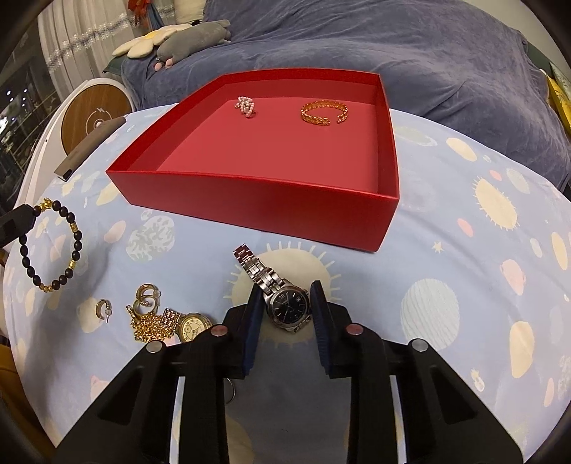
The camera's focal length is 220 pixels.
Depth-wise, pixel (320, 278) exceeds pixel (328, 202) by 2.1 cm.
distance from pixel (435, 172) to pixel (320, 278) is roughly 15.8 cm
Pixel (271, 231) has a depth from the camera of 14.8 cm.
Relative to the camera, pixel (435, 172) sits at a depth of 17.3 cm.
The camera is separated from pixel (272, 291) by 11.5 cm.
